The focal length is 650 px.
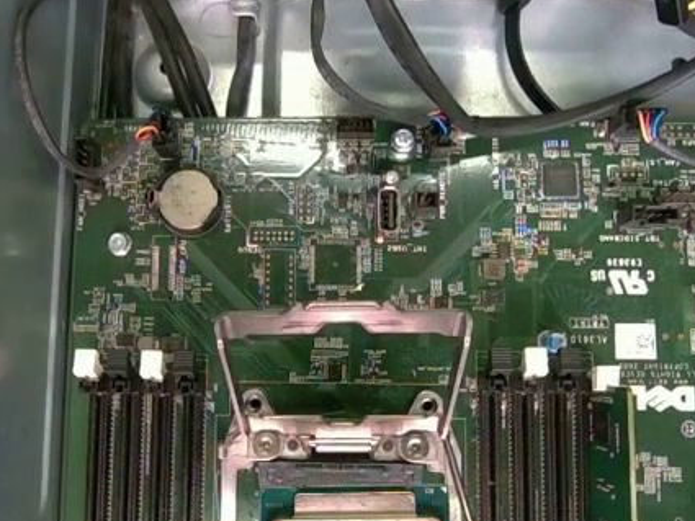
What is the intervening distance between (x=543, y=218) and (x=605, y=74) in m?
0.064

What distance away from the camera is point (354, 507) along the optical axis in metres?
0.143

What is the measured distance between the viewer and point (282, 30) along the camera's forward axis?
24.2 cm

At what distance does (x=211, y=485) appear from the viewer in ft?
0.655

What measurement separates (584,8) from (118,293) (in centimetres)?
19.5

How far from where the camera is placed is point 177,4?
24.7cm

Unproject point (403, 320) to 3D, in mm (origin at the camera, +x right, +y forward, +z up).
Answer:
(18, 209, -20)

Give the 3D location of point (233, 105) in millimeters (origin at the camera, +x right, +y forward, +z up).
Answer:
(-42, 236, 56)

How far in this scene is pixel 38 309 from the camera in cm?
19.4

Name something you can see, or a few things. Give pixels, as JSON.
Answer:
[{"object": "cpu cover", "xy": [337, 319]}]

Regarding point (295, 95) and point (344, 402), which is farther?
point (295, 95)

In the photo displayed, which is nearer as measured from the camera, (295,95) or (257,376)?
(257,376)

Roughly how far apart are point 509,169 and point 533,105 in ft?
0.107

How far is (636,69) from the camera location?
0.791 ft

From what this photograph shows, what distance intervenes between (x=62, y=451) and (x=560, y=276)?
0.171 meters

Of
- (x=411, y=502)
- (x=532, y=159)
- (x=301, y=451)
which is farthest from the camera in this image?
(x=532, y=159)

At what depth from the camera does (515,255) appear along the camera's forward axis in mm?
216

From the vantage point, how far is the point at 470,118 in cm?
20.3
